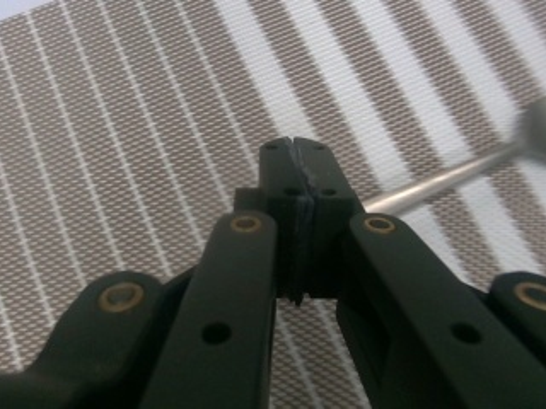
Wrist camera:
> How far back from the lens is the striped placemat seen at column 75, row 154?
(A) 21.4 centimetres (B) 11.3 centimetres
(B)
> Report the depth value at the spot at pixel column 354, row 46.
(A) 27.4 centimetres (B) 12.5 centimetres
(B)
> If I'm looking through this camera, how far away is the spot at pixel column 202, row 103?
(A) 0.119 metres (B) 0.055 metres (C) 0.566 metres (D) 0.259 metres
(A)
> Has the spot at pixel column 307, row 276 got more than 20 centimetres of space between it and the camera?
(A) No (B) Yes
(A)
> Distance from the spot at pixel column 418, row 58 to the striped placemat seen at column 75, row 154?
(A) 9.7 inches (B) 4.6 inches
(B)
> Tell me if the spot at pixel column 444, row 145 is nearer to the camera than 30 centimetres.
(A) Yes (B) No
(A)
